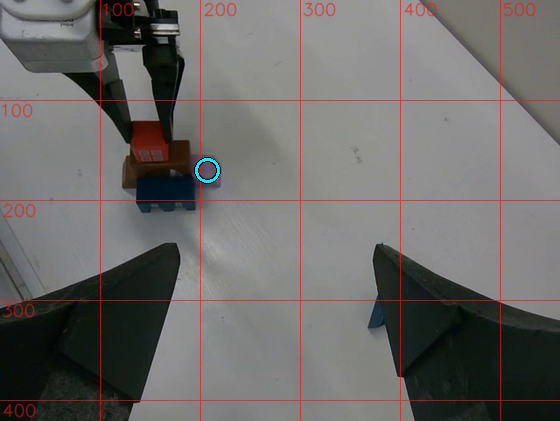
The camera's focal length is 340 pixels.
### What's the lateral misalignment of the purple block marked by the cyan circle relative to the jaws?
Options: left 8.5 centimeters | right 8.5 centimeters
left 8.5 centimeters

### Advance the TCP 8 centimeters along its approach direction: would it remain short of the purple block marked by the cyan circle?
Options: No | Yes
Yes

